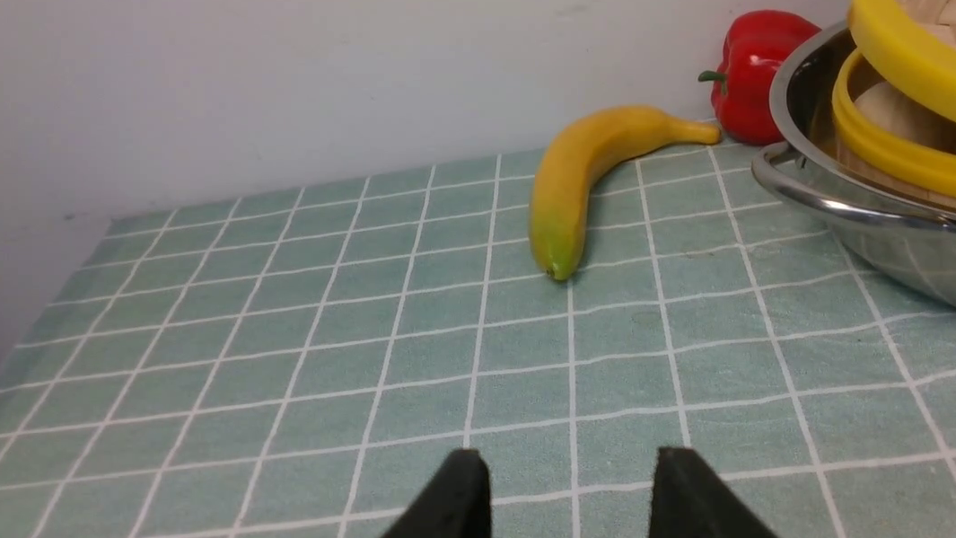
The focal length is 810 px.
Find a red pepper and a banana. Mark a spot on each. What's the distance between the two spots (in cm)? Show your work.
Red pepper: at (770, 32), depth: about 48.2 cm
Banana: at (623, 131), depth: about 50.3 cm
Gap in the image plane: about 10.0 cm
Depth gap = 50.3 - 48.2 = 2.1 cm
Straight-line distance = sqrt(gap in the image plane^2 + depth gap^2) = sqrt(10.0^2 + 2.1^2) = 10.2 cm
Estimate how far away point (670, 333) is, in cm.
38.0
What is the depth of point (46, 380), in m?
0.425
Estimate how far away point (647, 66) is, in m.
0.528
